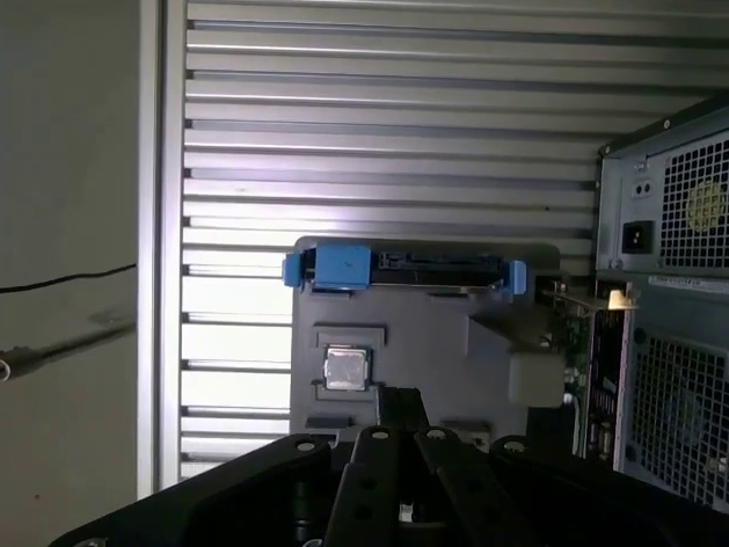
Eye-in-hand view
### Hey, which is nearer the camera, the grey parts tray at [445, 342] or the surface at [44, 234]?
the grey parts tray at [445, 342]

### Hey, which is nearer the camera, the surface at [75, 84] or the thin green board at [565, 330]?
the thin green board at [565, 330]

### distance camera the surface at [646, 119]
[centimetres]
37.4 centimetres

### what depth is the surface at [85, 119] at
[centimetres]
116.0 centimetres

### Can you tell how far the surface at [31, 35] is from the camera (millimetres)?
1148 millimetres

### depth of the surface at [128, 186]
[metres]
1.172 metres

